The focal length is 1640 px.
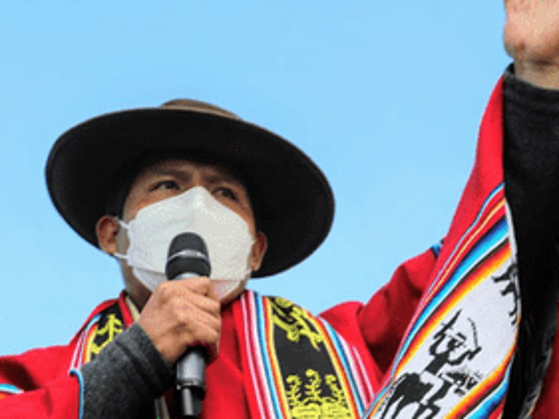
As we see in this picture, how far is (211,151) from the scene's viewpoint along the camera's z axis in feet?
16.0

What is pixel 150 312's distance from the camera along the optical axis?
4.05m

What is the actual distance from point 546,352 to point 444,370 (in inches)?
11.0

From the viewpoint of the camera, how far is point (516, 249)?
3.88 m

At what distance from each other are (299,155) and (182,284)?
98 cm

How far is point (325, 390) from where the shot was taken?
4247 mm

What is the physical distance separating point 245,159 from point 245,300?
0.59 m

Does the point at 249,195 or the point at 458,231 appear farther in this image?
the point at 249,195

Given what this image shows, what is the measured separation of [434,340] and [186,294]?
0.65 meters

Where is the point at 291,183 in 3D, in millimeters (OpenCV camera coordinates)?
(36, -80, 5090)

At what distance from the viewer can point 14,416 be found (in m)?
3.92

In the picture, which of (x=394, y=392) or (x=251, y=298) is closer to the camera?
(x=394, y=392)

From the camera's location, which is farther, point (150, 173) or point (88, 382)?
point (150, 173)

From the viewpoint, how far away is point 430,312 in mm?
3865

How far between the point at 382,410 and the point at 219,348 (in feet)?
2.41

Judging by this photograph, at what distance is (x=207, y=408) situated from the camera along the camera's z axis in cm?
412

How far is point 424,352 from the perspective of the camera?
149 inches

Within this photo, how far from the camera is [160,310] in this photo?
4.04 metres

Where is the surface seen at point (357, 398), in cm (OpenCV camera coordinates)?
(20, 49, 428)

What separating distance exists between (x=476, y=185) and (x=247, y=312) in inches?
32.5

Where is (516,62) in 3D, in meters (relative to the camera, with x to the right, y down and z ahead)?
(0.56, -0.35, 3.98)
